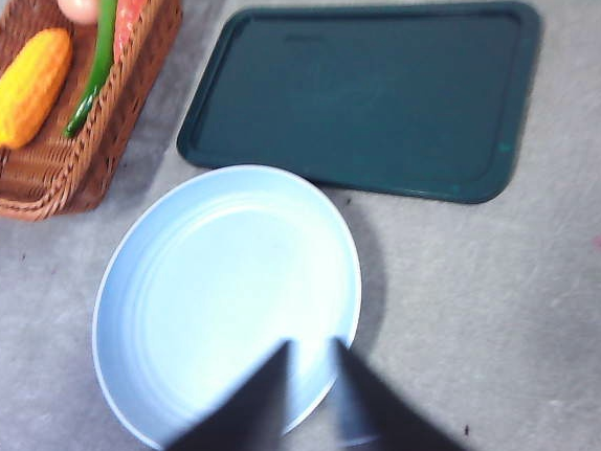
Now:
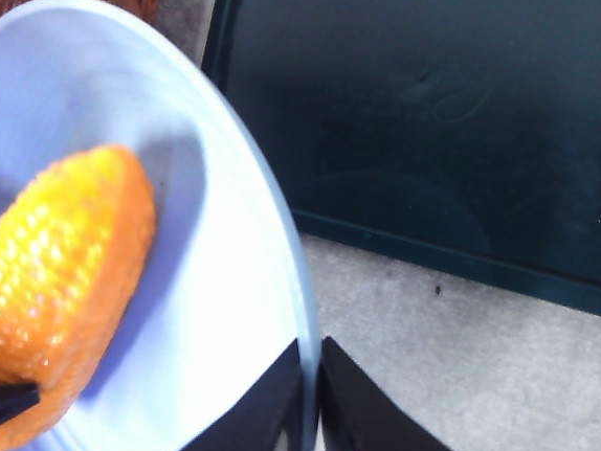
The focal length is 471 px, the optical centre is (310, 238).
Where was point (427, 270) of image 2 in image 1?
[342, 190]
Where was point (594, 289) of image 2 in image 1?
[433, 185]
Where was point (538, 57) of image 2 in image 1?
[406, 77]
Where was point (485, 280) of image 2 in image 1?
[376, 189]
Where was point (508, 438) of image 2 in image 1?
[387, 279]
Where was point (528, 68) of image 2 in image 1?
[400, 83]
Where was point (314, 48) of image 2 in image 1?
[279, 73]
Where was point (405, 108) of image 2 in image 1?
[333, 103]
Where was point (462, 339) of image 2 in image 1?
[361, 226]
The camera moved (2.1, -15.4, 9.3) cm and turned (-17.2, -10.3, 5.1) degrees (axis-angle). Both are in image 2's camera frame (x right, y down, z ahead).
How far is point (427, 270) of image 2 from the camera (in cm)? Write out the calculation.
Match in image 1: (342, 190)
Lens distortion: small
Corrected for the turn = (342, 190) rotated by (17.2, 10.3, -5.1) degrees = (424, 27)
Parallax in y = 27 - 270 = -243 px
Pixels from centre = 27 - 238 = -211 px
Depth = (focal length × move down - pixels from centre × move ahead) / parallax = (471 × (-15.4) - (-211) × 9.3) / (-243) = (-7253.4 - (-1962.3)) / (-243) = -5291.1 / (-243) = 21.8 cm
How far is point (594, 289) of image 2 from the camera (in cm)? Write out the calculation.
Match in image 1: (433, 185)
Lens distortion: small
Corrected for the turn = (433, 185) rotated by (17.2, 10.3, -5.1) degrees = (533, 5)
Parallax in y = 5 - 289 = -284 px
Pixels from centre = 5 - 238 = -233 px
Depth = (focal length × move down - pixels from centre × move ahead) / parallax = (471 × (-15.4) - (-233) × 9.3) / (-284) = (-7253.4 - (-2166.9)) / (-284) = -5086.5 / (-284) = 17.9 cm
